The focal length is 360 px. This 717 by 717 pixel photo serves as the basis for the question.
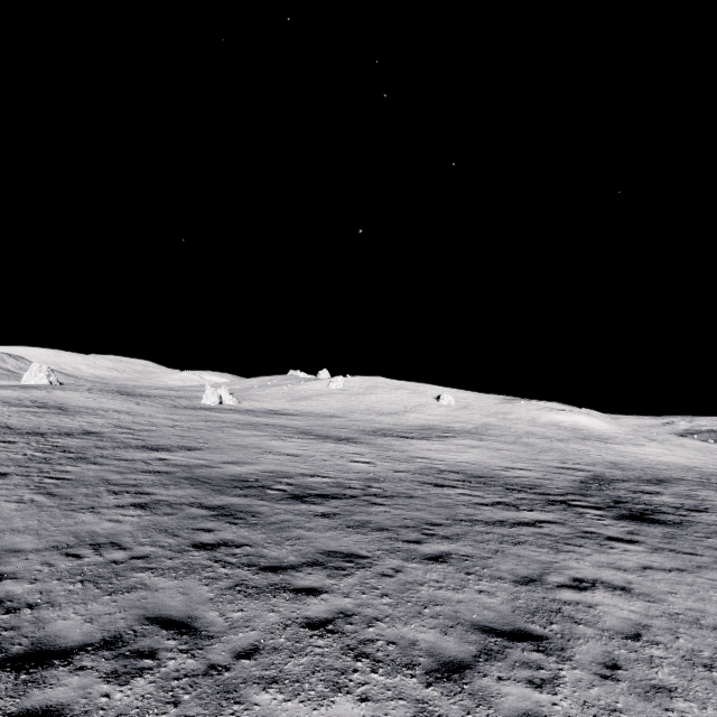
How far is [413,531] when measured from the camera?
11.1m

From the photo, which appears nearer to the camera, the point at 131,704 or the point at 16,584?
the point at 131,704

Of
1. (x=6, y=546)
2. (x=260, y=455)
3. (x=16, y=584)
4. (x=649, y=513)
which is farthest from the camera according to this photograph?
(x=260, y=455)

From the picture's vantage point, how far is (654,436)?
68875mm

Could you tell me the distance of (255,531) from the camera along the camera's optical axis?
9.99 metres

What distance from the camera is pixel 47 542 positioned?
8203 mm

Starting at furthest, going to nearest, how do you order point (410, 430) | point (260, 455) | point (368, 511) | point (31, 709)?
point (410, 430), point (260, 455), point (368, 511), point (31, 709)

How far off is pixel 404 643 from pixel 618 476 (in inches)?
1123

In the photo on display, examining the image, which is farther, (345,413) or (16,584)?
(345,413)

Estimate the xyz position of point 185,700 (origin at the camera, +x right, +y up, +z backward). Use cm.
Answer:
(-214, -423, -443)

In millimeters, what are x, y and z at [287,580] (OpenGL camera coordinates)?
(-1488, -4652, -7500)

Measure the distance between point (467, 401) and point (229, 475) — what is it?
67285 mm

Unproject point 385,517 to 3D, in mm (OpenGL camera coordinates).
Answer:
(944, -5451, -12328)

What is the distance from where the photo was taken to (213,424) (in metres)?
35.5

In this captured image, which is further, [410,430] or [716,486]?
[410,430]

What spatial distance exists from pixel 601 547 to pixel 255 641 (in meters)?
10.9

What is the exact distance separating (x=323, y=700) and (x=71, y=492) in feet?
38.1

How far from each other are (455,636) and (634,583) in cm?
594

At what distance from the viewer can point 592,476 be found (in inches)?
1010

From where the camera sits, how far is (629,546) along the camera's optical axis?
11.6 m

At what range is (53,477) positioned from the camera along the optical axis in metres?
13.3

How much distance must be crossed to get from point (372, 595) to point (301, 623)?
1.68 metres

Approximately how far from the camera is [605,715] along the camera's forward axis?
479 centimetres
